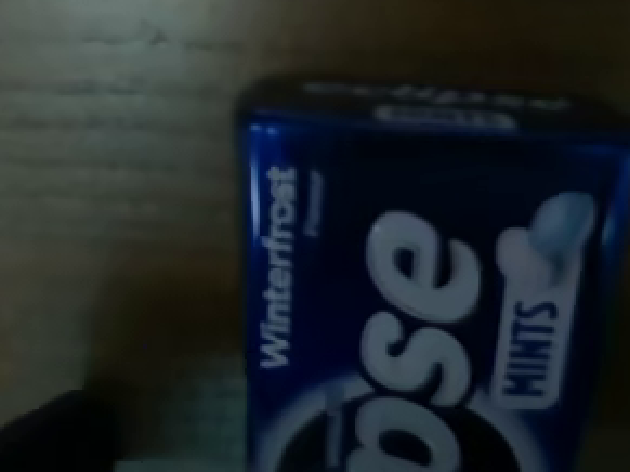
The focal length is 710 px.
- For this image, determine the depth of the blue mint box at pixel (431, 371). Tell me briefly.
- Looks like 7.1 centimeters.
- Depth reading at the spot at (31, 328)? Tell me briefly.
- About 10.1 centimeters from the camera.
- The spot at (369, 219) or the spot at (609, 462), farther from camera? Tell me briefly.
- The spot at (609, 462) is the more distant one.
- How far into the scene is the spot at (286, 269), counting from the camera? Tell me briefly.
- Maybe 6.9 centimeters.
